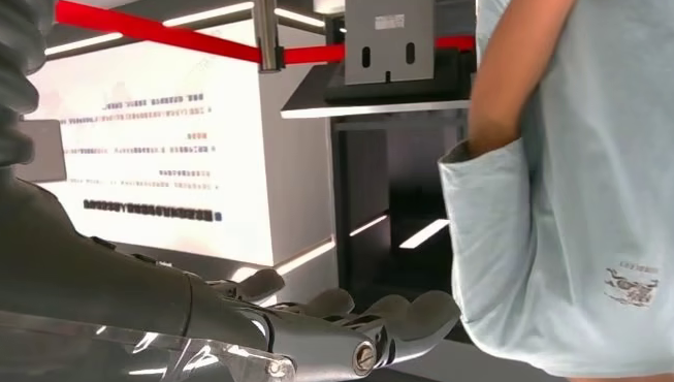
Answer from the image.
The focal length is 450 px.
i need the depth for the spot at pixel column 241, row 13 2.81 m
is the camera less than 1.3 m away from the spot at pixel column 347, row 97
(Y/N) Y
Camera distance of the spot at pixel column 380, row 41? 1.00 m
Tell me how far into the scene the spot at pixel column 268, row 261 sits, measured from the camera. 2.94 m
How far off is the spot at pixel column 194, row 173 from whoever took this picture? 3.02 m
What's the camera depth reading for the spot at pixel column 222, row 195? 2.98 m
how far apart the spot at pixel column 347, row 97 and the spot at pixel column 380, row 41 0.14 m
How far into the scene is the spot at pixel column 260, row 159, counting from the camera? 2.86 m
